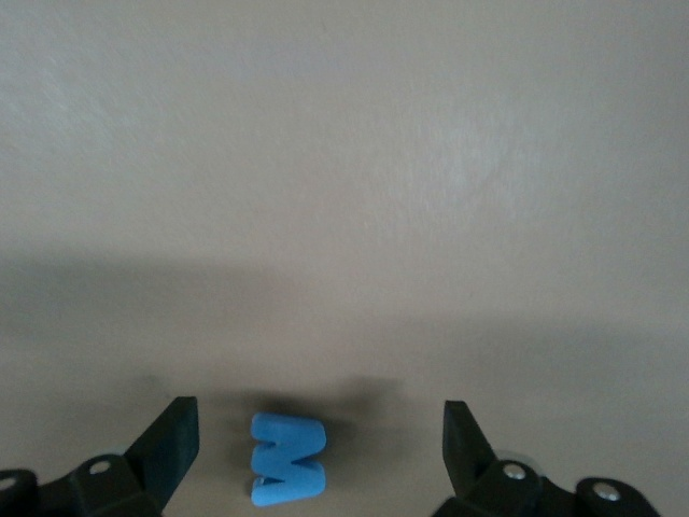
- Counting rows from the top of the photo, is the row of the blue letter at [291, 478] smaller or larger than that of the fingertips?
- larger
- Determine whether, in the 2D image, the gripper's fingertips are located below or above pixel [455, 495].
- above
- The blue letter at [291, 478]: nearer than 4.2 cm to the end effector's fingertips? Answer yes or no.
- yes
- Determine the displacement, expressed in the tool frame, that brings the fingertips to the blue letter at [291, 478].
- 1.3 cm left; 2.8 cm down; 0.6 cm forward
